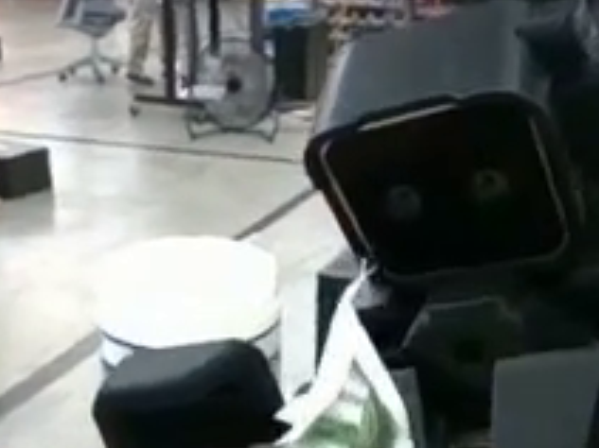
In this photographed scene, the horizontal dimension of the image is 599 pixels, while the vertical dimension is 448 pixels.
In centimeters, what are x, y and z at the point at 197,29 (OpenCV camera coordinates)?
(-65.0, -120.0, 594.0)

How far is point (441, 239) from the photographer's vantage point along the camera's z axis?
0.20 meters

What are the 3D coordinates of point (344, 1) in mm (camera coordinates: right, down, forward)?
(256, -1286, 5623)

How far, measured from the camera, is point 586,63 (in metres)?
0.19

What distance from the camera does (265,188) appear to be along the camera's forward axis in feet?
15.84

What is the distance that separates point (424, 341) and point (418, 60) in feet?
0.19

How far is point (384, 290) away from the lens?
0.21 metres

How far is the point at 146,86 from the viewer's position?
6025mm

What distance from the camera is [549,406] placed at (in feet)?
0.55

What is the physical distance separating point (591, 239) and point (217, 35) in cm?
571.7

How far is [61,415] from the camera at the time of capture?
248.1cm

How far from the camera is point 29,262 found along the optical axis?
369.1cm

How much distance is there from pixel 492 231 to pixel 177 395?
8.1 centimetres

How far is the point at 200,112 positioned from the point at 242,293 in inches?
213.60

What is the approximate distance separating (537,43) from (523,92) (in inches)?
0.62

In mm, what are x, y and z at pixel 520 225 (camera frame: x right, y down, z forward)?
(45, 1, 194)

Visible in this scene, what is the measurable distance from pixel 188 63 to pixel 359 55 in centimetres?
585.6

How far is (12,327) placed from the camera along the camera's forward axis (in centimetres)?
306.5
